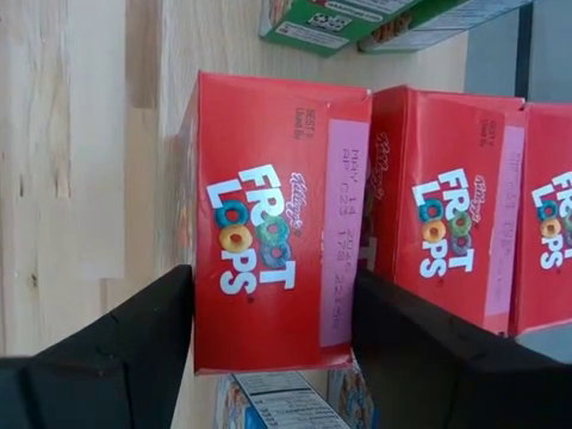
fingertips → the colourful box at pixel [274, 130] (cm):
4.4
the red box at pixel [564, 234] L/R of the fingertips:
right
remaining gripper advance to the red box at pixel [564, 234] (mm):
13
